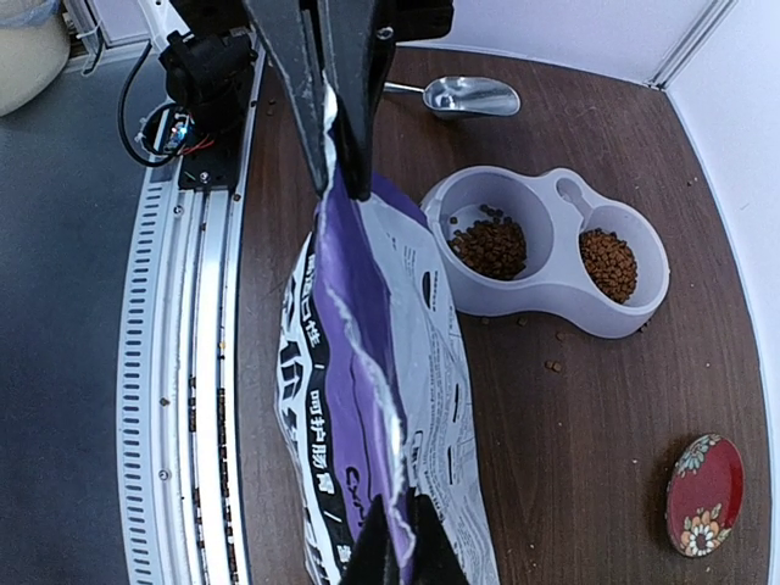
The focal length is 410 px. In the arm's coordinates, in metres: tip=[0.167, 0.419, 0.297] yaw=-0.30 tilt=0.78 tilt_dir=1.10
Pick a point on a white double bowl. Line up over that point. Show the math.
White double bowl: pixel (553, 206)
Where the gripper would land: (353, 458)
Offset right in the image ≈ 0.201 m
Offset up in the image ≈ 0.242 m
Image right, in the arm's axes = (cos(yaw), sin(yaw)) = (cos(-0.30), sin(-0.30)) = (0.955, -0.296)
Image up, in the arm's axes = (-sin(yaw), cos(yaw)) = (0.296, 0.955)
Move = offset right * image right + offset up * image up = 0.201 * (0.955, -0.296) + 0.242 * (0.296, 0.955) = (0.264, 0.172) m
Goal = tip + move = (0.167, 0.419) + (0.264, 0.172) = (0.431, 0.591) m
Distance to move = sqrt(0.264^2 + 0.172^2) = 0.315 m
Lined up before the move (within 0.02 m)? 0.315 >= 0.02, so no
